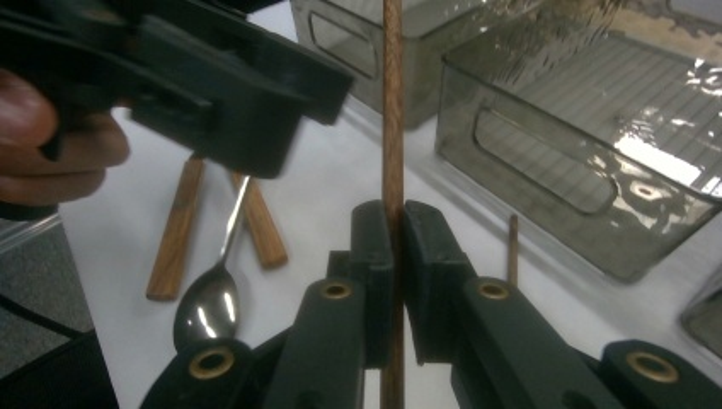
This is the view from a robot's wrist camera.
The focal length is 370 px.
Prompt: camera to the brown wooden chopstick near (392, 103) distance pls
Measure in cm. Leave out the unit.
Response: 9.7

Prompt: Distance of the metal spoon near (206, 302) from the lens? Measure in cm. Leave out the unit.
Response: 20.4

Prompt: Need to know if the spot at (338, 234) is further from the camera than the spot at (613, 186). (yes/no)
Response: Yes

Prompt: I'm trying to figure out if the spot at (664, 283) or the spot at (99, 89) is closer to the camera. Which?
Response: spot at (99, 89)

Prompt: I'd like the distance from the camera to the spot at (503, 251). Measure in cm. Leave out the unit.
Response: 22.3

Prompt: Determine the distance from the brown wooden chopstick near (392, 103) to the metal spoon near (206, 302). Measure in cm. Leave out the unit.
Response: 16.3

